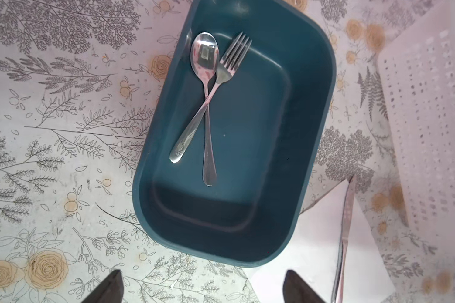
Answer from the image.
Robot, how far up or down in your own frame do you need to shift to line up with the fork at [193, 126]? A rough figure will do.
up by 17 mm

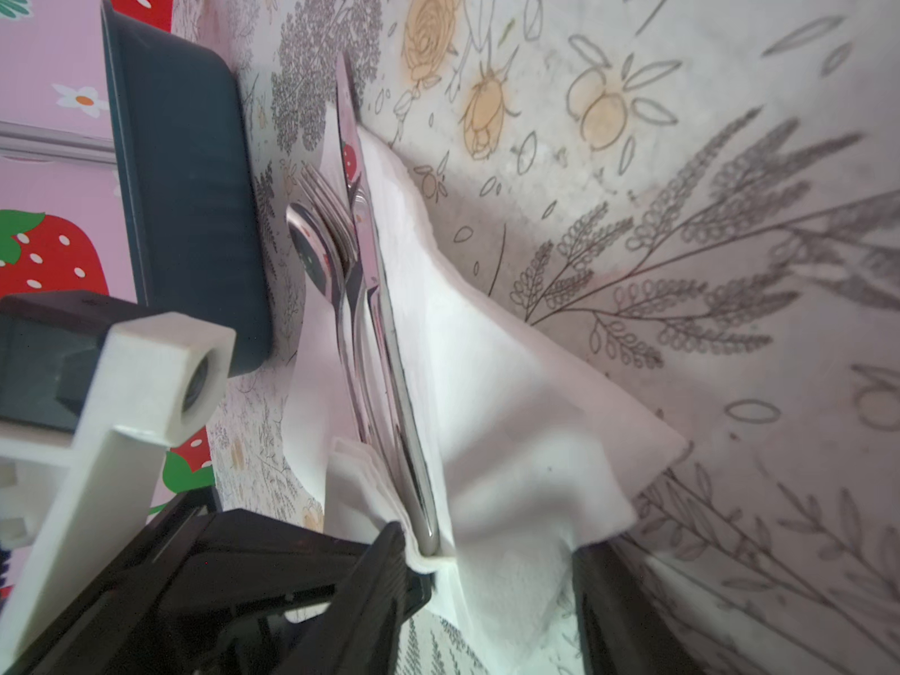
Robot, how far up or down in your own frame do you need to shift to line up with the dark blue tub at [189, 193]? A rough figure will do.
up by 53 mm

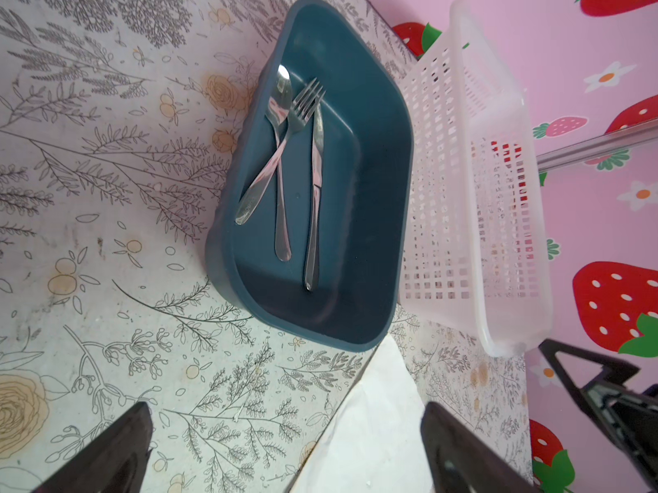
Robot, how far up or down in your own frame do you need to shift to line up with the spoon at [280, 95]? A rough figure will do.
up by 98 mm

